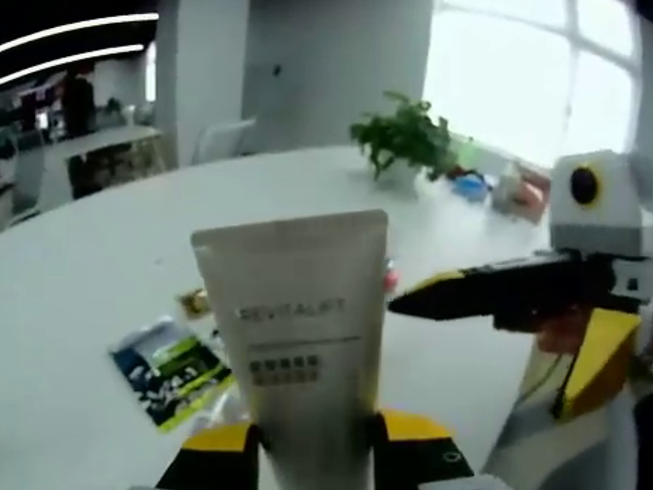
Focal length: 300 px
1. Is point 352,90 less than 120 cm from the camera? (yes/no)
no
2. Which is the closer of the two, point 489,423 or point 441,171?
point 489,423
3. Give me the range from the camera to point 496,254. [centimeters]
71.7 cm
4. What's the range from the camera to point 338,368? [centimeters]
9.3 cm
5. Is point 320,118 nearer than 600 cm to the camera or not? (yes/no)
yes
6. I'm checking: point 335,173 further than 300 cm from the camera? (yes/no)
no
